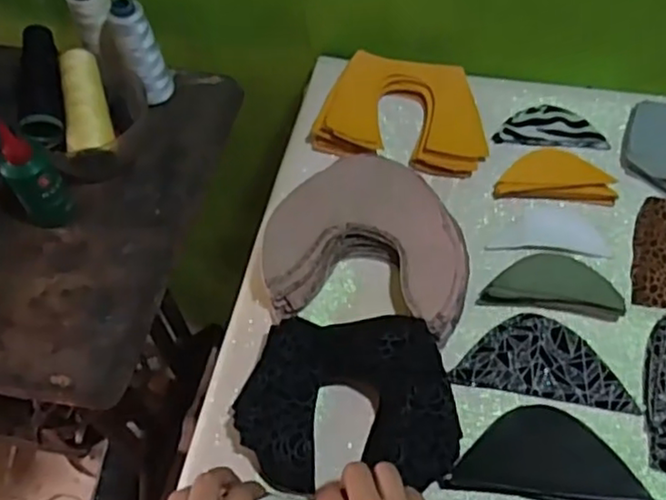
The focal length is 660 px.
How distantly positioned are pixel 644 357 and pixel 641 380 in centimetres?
2.1

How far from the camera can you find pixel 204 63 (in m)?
0.780

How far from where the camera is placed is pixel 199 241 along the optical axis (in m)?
1.115

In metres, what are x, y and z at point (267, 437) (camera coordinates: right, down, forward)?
(-0.047, 0.136, 0.482)

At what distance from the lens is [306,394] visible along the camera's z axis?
508 millimetres

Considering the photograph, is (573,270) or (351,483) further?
(573,270)

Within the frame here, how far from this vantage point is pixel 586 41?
2.132 ft

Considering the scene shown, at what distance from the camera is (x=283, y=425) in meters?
0.487

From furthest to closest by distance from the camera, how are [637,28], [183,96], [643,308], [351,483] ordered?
[183,96] > [637,28] > [643,308] > [351,483]

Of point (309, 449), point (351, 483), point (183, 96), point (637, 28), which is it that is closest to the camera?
point (351, 483)

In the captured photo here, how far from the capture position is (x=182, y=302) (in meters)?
1.118

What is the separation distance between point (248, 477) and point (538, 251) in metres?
0.315

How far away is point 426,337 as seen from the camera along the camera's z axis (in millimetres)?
530

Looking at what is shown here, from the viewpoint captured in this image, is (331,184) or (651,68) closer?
(331,184)

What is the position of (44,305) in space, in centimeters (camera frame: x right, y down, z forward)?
(-25.4, 4.8, 59.7)

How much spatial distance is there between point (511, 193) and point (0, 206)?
0.480 meters

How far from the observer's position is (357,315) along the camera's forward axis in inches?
22.47

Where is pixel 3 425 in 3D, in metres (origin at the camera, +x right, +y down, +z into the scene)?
(-0.595, 0.318, 1.230)

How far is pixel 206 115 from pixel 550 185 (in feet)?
1.186

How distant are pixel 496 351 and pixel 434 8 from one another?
347 mm

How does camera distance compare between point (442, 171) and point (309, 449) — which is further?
point (442, 171)

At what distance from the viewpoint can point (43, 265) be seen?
2.028ft

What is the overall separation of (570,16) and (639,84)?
0.130 m
